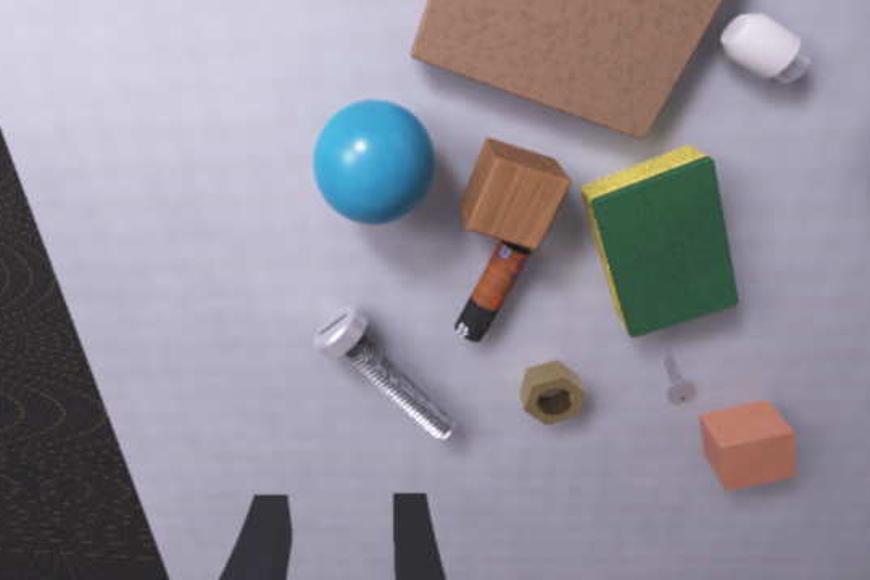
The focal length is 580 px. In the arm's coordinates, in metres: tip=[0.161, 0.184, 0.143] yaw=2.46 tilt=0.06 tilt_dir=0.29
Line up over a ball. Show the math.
Ball: at (374, 161)
Spot straight below the gripper: (375, 197)
Gap right in the picture ≈ 0.000 m
Gap up in the picture ≈ 0.018 m
Picture right, in the arm's axes = (cos(yaw), sin(yaw)) = (cos(2.46), sin(2.46)) = (-0.777, 0.630)
Picture up, in the arm's axes = (-sin(yaw), cos(yaw)) = (-0.630, -0.777)
Move = gap right * picture right + gap up * picture up = 0.000 * (-0.777, 0.630) + 0.018 * (-0.630, -0.777) = (-0.011, -0.014) m
Goal = tip + move = (0.161, 0.184) + (-0.011, -0.014) = (0.150, 0.170) m
Distance to move = sqrt((-0.011)^2 + (-0.014)^2) = 0.018 m
Lined up already (within 0.02 m)? 0.018 < 0.02, so yes
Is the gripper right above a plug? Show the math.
Plug: at (764, 47)
Spot straight below the gripper: (375, 197)
Gap right in the picture ≈ 0.194 m
Gap up in the picture ≈ 0.061 m
Picture right, in the arm's axes = (cos(yaw), sin(yaw)) = (cos(2.46), sin(2.46)) = (-0.777, 0.630)
Picture up, in the arm's axes = (-sin(yaw), cos(yaw)) = (-0.630, -0.777)
Move = gap right * picture right + gap up * picture up = 0.194 * (-0.777, 0.630) + 0.061 * (-0.630, -0.777) = (-0.189, 0.075) m
Goal = tip + move = (0.161, 0.184) + (-0.189, 0.075) = (-0.028, 0.259) m
Distance to move = sqrt((-0.189)^2 + 0.075^2) = 0.203 m
Lined up (within 0.02 m)? 0.203 >= 0.02, so no
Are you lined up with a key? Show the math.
Key: at (677, 384)
Spot straight below the gripper: (375, 197)
Gap right in the picture ≈ 0.212 m
Gap up in the picture ≈ -0.167 m
Picture right, in the arm's axes = (cos(yaw), sin(yaw)) = (cos(2.46), sin(2.46)) = (-0.777, 0.630)
Picture up, in the arm's axes = (-sin(yaw), cos(yaw)) = (-0.630, -0.777)
Move = gap right * picture right + gap up * picture up = 0.212 * (-0.777, 0.630) + (-0.167) * (-0.630, -0.777) = (-0.060, 0.263) m
Goal = tip + move = (0.161, 0.184) + (-0.060, 0.263) = (0.101, 0.447) m
Distance to move = sqrt((-0.060)^2 + 0.263^2) = 0.270 m
Lined up (within 0.02 m)? 0.270 >= 0.02, so no
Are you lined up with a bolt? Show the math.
Bolt: at (369, 360)
Spot straight below the gripper: (375, 197)
Gap right in the picture ≈ -0.008 m
Gap up in the picture ≈ -0.129 m
Picture right, in the arm's axes = (cos(yaw), sin(yaw)) = (cos(2.46), sin(2.46)) = (-0.777, 0.630)
Picture up, in the arm's axes = (-sin(yaw), cos(yaw)) = (-0.630, -0.777)
Move = gap right * picture right + gap up * picture up = -0.008 * (-0.777, 0.630) + (-0.129) * (-0.630, -0.777) = (0.087, 0.095) m
Goal = tip + move = (0.161, 0.184) + (0.087, 0.095) = (0.248, 0.279) m
Distance to move = sqrt(0.087^2 + 0.095^2) = 0.129 m
Lined up (within 0.02 m)? 0.129 >= 0.02, so no
